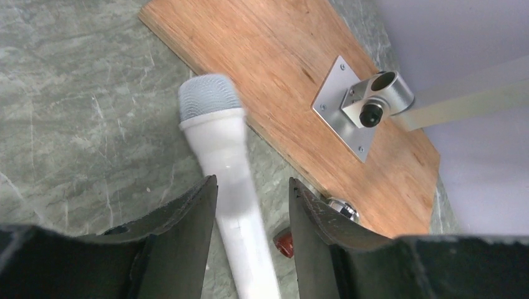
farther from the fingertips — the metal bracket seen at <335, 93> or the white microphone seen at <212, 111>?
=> the metal bracket
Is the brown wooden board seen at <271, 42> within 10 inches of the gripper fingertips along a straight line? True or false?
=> true
